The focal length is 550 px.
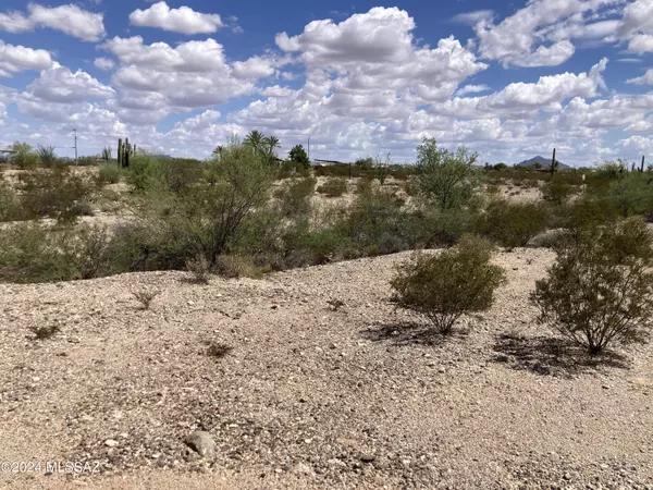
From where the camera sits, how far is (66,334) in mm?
7293

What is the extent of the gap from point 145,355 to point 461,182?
16053mm

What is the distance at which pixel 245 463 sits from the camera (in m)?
4.42

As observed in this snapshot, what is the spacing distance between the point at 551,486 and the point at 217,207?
9843 millimetres

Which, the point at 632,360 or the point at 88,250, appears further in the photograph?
the point at 88,250

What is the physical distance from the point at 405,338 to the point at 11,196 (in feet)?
47.2

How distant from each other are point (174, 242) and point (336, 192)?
21.7 meters

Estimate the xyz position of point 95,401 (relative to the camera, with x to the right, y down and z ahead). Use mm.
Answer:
(-2299, 1552, 5418)

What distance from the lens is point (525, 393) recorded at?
5.71 meters

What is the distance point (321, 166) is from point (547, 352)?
51.9m

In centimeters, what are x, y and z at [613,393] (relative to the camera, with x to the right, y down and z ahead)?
(305, 158, 579)

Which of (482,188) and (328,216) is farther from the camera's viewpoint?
(482,188)

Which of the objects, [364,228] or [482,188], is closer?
[364,228]

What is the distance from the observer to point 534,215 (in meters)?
17.1

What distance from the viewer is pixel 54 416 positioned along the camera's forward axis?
16.7 ft

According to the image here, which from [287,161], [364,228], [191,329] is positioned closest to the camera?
[191,329]

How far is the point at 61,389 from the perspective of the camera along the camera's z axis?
223 inches

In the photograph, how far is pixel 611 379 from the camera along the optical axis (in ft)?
20.2

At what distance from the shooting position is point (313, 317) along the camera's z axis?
856cm

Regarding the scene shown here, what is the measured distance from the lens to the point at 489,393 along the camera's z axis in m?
5.72

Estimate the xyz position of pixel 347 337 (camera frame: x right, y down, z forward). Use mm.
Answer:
(296, 1281, 7590)

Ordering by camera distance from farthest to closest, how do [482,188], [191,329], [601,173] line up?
[601,173]
[482,188]
[191,329]

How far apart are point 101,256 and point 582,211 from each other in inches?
571
